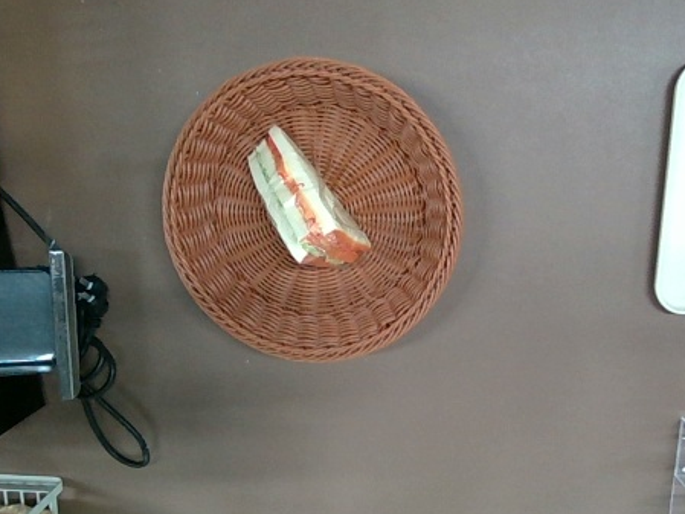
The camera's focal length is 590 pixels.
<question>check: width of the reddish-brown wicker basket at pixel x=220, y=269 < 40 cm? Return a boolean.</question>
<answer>True</answer>
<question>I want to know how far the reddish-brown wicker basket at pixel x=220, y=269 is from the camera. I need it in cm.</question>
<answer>61.9 cm</answer>
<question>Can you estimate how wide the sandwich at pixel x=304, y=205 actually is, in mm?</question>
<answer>58 mm</answer>
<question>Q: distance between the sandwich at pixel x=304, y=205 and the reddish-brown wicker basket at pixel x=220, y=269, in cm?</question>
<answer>15.4 cm</answer>
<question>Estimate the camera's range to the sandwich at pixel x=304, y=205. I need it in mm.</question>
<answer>519 mm</answer>
